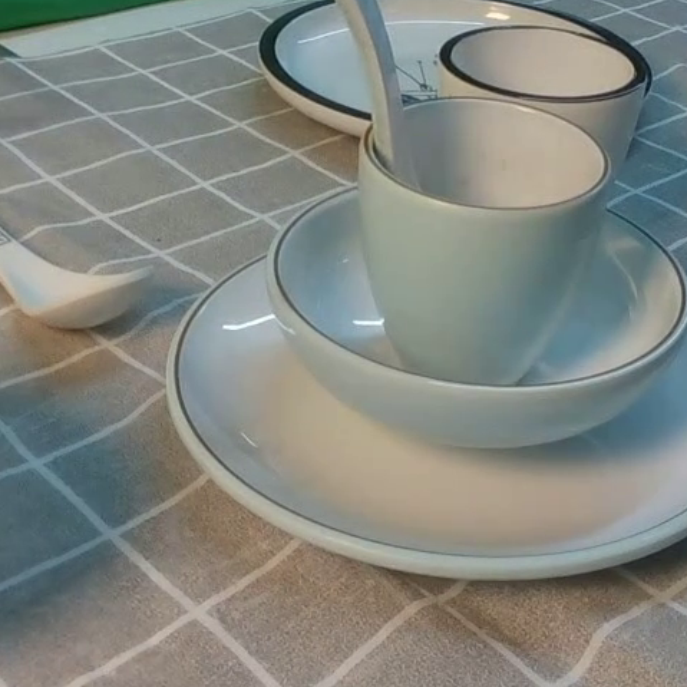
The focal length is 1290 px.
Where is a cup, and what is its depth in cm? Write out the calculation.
Position in the image: (482, 238)
Edge pixels: (360, 226), (590, 255)
Span in the image = √((590 - 360)² + (255 - 226)²) = 232 px
True span ≈ 6.6 cm
Distance from the camera = focal length · true span / span in the image = 1290 · 6.6 / 232 = 36.7 cm
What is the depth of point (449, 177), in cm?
39.9
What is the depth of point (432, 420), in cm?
34.7
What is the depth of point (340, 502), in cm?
35.9
